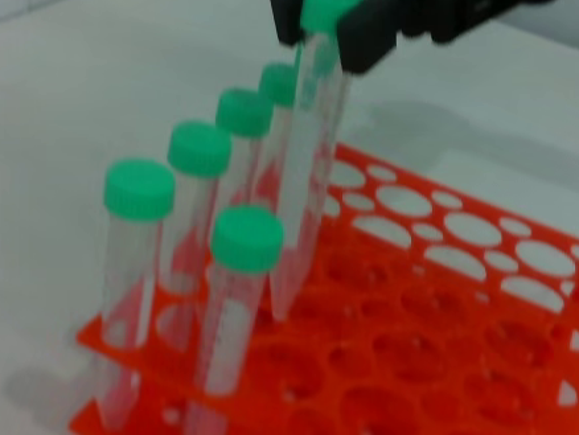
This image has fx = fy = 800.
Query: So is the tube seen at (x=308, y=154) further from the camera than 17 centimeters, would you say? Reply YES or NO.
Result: YES
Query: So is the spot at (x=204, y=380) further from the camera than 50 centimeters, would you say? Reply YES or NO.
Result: NO
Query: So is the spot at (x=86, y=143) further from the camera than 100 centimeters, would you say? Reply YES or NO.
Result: NO
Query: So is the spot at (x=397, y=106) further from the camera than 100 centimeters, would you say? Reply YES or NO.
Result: NO
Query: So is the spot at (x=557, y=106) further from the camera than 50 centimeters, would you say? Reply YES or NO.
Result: YES
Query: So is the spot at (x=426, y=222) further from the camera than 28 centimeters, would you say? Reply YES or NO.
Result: YES
